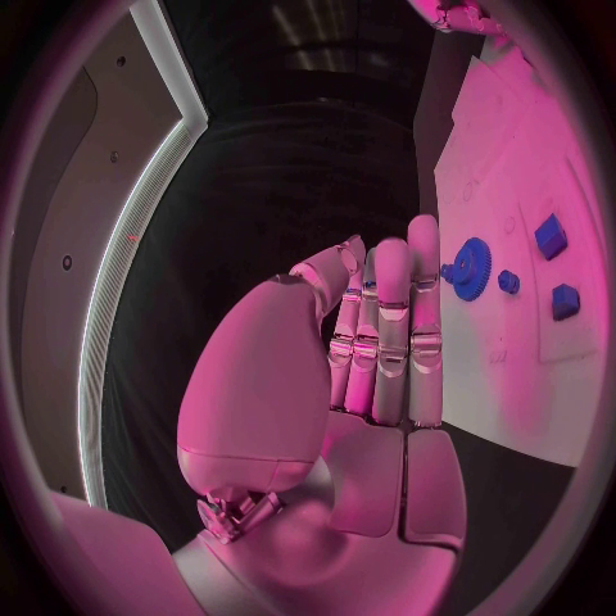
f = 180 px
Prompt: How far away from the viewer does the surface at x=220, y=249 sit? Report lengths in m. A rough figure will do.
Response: 0.70 meters, roughly.

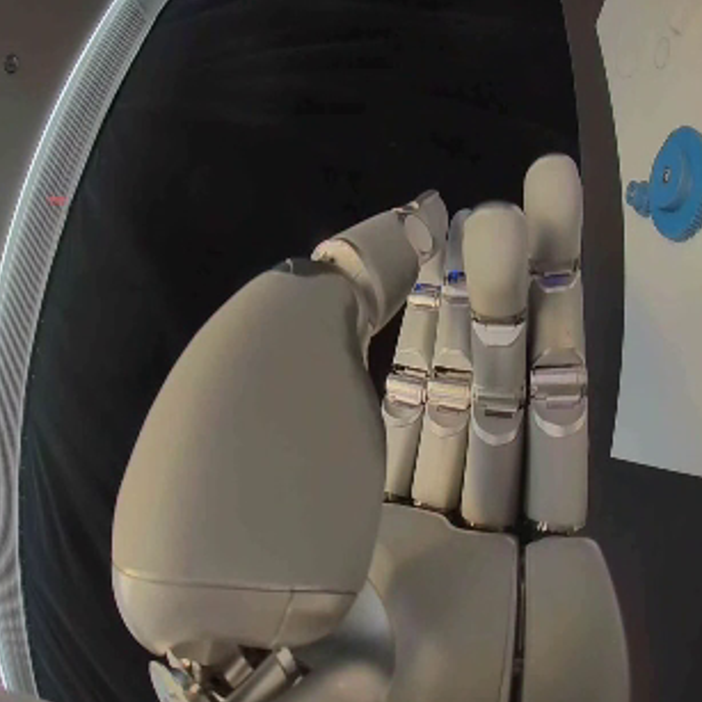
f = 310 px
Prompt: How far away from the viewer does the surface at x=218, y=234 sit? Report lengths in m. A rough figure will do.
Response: 0.68 meters, roughly.

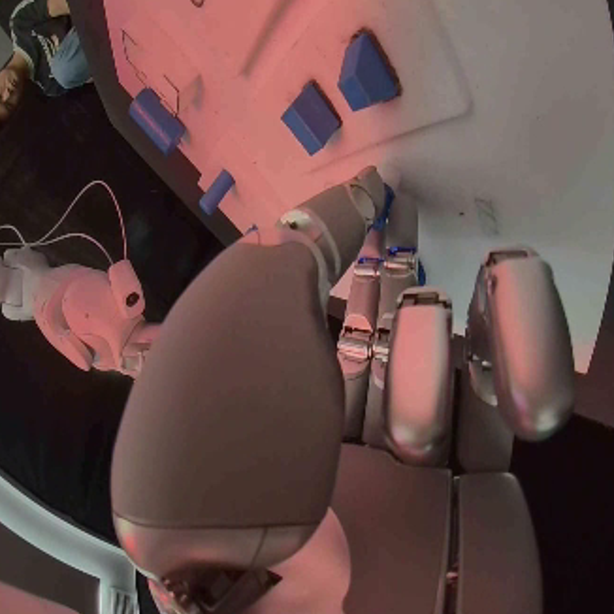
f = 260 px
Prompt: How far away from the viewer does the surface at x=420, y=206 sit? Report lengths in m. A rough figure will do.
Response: 0.13 meters, roughly.

